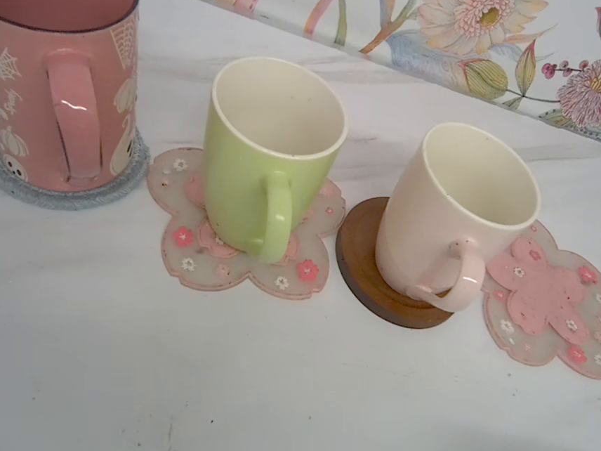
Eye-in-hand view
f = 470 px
pixel x=222, y=441 vs pixel x=570, y=75 farther: pixel x=570, y=75
range pixel x=222, y=441 to pixel x=366, y=88 (meters): 0.368
distant one of pixel x=534, y=293, pixel x=120, y=348: pixel x=534, y=293
range pixel x=120, y=348 to pixel x=534, y=293 (meters): 0.330
depth of pixel x=366, y=88 (meters): 0.508
closer to viewer pixel x=595, y=432 vs pixel x=168, y=388: pixel x=168, y=388
d(pixel x=168, y=388, pixel x=595, y=432) (meters): 0.303
